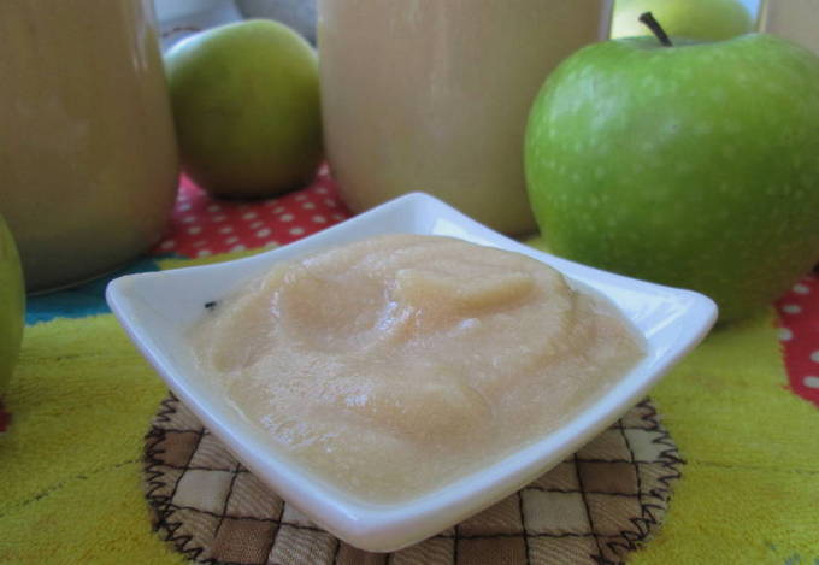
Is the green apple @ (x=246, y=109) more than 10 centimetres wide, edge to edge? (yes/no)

No.

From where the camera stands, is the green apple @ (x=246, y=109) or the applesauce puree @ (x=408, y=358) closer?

The applesauce puree.

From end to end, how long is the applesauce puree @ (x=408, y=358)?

10.2 centimetres.

